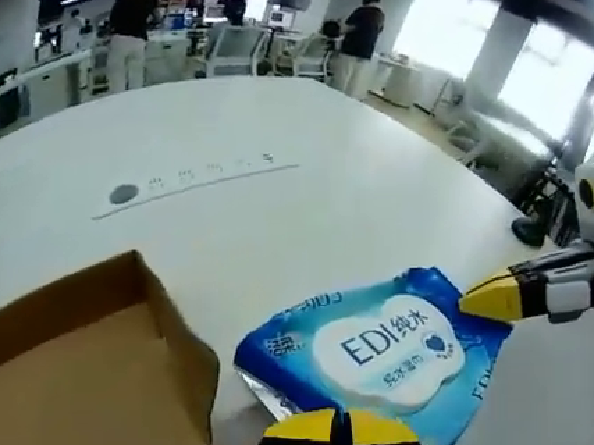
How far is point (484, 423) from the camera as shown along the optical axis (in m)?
0.164

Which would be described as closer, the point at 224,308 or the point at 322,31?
the point at 224,308

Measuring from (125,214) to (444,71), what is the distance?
15.176 feet

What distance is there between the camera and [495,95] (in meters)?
3.117

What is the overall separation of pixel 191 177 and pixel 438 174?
44.8 centimetres

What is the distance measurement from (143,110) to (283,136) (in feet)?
1.104

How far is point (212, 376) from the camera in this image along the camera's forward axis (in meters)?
0.085

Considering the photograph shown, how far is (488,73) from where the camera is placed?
3108mm

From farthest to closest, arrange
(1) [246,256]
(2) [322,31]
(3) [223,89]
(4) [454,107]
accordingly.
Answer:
(4) [454,107]
(2) [322,31]
(3) [223,89]
(1) [246,256]

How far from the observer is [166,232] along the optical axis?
11.16 inches

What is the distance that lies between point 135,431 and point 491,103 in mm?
4484

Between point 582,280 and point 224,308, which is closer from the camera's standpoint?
point 582,280

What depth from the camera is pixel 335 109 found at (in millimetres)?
722

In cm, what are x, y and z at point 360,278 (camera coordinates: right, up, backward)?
(6.2, -5.4, -27.6)

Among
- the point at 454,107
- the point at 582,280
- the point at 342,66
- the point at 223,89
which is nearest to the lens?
the point at 582,280

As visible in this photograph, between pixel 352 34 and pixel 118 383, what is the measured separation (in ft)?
10.426

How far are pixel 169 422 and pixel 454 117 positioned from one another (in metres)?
4.483

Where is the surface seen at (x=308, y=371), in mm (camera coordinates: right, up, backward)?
(4, -66, -119)

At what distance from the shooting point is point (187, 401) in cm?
9.9

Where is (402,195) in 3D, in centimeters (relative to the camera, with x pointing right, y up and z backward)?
(15.8, 4.4, -42.4)

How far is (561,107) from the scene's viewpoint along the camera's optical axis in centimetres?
240.4

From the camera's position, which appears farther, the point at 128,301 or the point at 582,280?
the point at 128,301

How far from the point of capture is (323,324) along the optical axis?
147 millimetres
